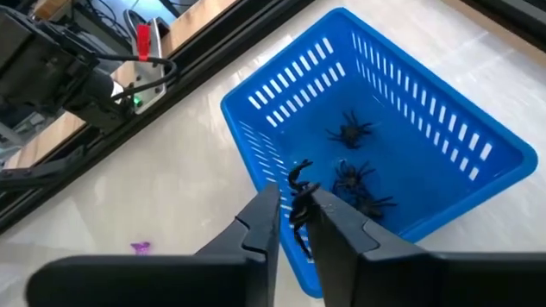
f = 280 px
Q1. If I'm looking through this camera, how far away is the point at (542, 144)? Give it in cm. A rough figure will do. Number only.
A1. 16

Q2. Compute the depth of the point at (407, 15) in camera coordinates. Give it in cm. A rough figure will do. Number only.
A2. 24

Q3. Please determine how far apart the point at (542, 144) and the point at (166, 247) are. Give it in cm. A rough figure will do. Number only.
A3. 29

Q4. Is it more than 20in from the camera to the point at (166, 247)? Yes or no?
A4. no

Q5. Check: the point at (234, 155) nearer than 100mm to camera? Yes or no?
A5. no

